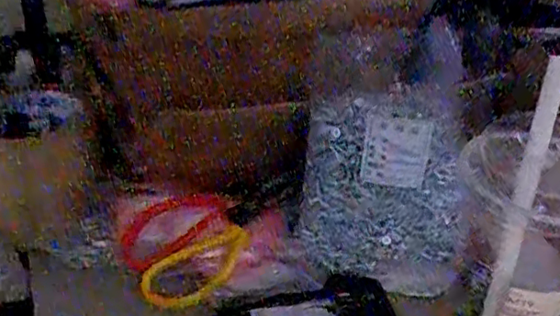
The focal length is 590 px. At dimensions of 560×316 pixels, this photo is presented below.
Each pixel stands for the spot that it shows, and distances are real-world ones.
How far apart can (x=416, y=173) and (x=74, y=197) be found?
24.8 centimetres

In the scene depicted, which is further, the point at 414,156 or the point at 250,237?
the point at 250,237

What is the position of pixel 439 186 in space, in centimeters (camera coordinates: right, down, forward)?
(11.5, 2.1, 42.3)

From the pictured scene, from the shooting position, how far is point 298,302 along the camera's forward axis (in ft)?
1.411

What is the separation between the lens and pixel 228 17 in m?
0.401

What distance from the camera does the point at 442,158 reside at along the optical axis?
16.36 inches

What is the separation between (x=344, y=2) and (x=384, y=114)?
10.9 centimetres

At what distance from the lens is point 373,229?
43.9cm

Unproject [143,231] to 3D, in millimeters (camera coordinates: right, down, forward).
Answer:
(-109, 58, 468)

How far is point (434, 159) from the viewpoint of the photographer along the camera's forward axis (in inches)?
16.37

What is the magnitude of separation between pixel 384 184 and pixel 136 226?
7.86 inches

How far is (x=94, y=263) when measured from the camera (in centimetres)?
47.8

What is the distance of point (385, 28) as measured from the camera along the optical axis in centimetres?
51.1

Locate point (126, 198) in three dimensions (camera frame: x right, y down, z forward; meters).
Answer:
(-0.113, 0.030, 0.430)

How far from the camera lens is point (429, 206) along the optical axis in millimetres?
429

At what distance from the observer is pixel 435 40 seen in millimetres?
447

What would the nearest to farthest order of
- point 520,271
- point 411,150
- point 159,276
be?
point 520,271 → point 411,150 → point 159,276

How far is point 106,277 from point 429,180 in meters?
0.281

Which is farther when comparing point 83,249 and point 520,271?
point 83,249

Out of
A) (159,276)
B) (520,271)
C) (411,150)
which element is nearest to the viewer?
(520,271)

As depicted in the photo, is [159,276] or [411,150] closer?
[411,150]

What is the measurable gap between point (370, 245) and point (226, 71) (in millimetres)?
173
